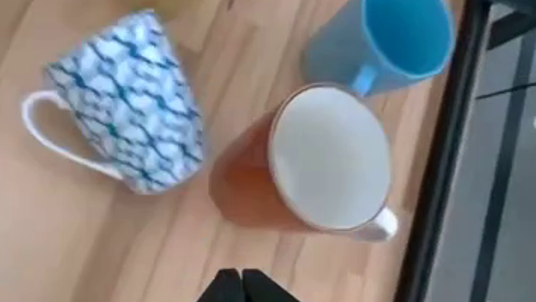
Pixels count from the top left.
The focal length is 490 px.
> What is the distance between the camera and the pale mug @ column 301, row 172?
30.1 cm
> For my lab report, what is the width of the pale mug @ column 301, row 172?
11.0 cm
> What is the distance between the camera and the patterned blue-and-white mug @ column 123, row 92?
28.7 cm
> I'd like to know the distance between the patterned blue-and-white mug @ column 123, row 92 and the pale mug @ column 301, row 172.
11.7 cm
